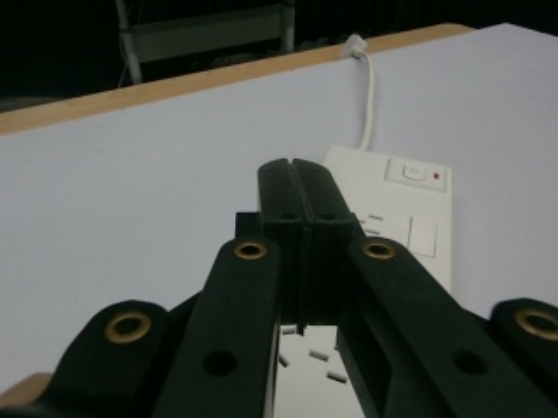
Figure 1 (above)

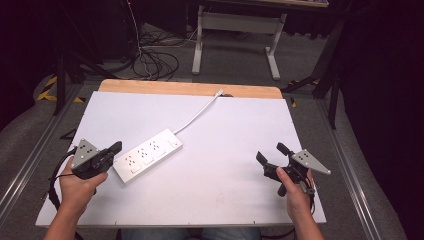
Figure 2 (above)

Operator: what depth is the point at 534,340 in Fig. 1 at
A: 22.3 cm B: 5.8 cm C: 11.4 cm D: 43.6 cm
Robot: B
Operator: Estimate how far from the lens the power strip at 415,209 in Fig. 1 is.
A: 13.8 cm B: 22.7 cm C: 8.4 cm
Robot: B
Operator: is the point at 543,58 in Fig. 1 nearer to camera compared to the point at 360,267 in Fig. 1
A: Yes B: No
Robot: B
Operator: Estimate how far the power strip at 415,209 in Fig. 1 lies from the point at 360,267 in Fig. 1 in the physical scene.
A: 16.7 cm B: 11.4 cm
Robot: A
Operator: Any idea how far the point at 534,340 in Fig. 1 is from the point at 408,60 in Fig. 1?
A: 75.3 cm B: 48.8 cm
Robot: B
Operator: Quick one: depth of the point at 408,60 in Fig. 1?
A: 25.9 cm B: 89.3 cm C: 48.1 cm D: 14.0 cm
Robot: C
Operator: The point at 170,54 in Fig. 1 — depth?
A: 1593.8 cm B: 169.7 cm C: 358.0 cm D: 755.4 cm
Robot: B
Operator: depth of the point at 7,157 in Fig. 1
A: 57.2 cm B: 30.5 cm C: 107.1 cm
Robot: B
